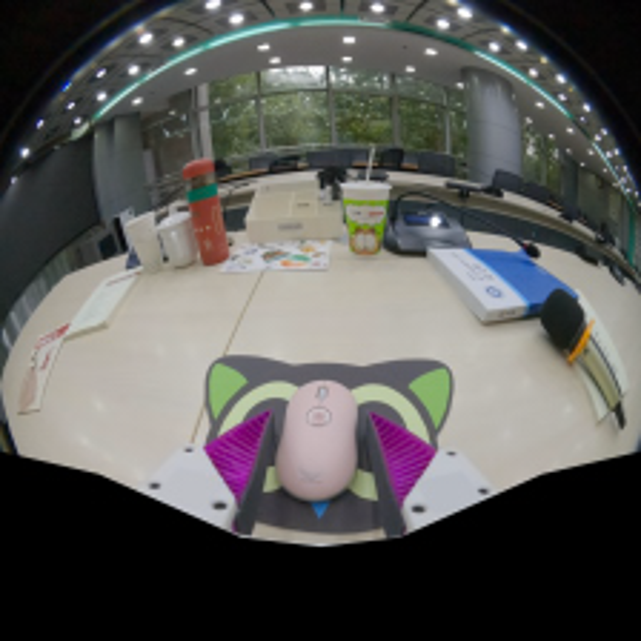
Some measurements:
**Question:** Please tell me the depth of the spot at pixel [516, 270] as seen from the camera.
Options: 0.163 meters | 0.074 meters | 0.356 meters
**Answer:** 0.356 meters

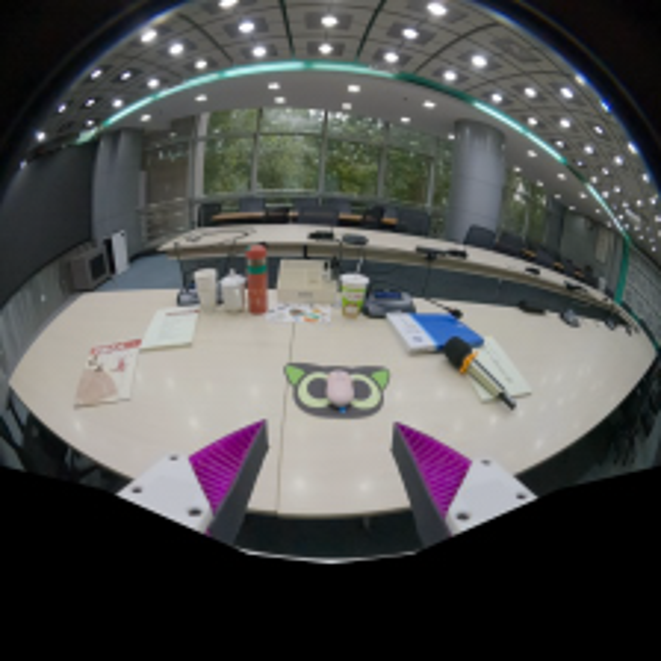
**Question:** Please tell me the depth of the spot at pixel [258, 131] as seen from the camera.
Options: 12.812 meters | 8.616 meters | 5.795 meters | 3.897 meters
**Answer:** 3.897 meters

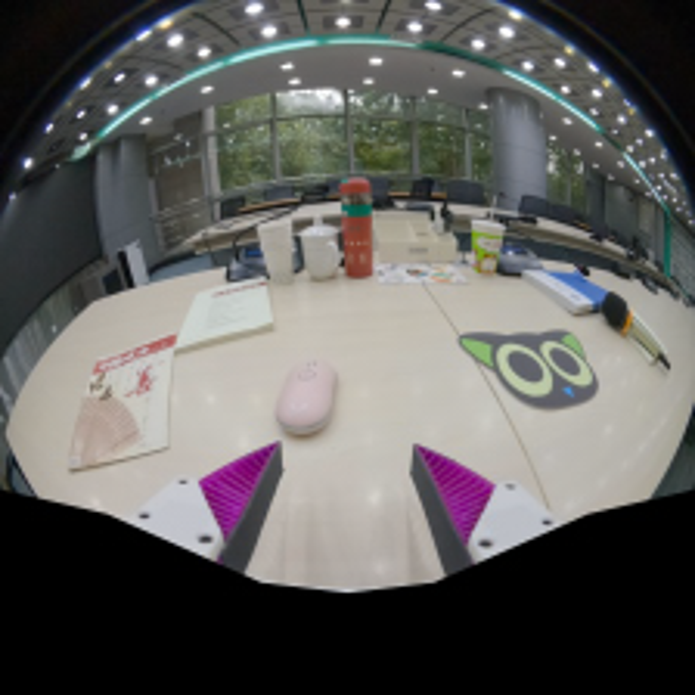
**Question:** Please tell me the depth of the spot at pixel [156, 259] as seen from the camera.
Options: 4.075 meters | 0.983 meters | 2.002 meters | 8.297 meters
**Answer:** 4.075 meters

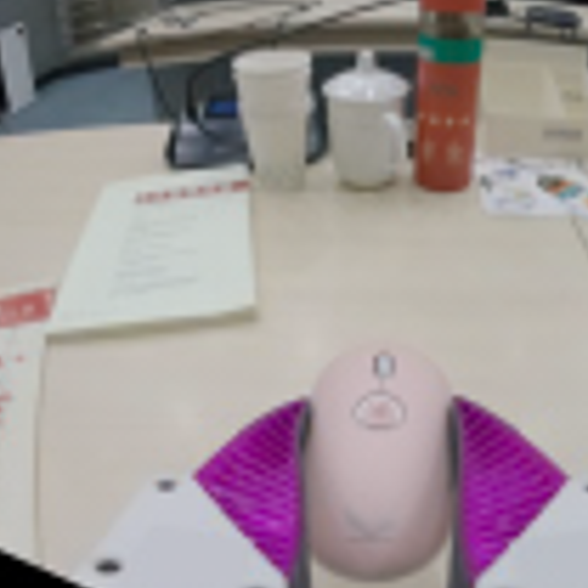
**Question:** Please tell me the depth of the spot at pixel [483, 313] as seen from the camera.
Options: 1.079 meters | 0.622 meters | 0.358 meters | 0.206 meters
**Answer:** 0.358 meters

